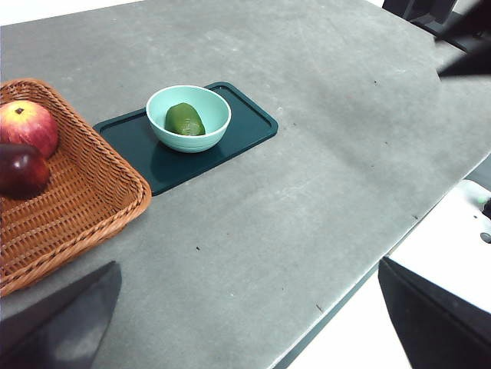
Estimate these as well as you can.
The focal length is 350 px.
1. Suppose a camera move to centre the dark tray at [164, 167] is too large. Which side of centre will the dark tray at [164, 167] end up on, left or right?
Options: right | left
right
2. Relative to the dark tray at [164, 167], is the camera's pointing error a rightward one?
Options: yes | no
yes
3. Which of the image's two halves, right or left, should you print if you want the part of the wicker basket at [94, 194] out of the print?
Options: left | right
right
